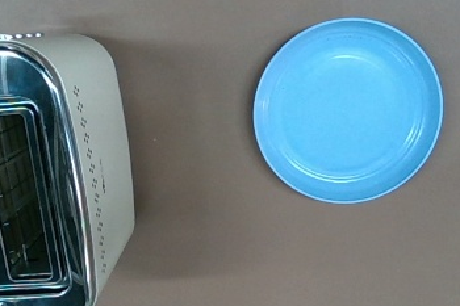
Determine whether the blue plate is narrower than 30 centimetres. Yes.
Please determine how far apart the toaster at (32, 100) and the blue plate at (347, 110) are. (in cm) Tell me briefly. Estimated: 32.6 centimetres.
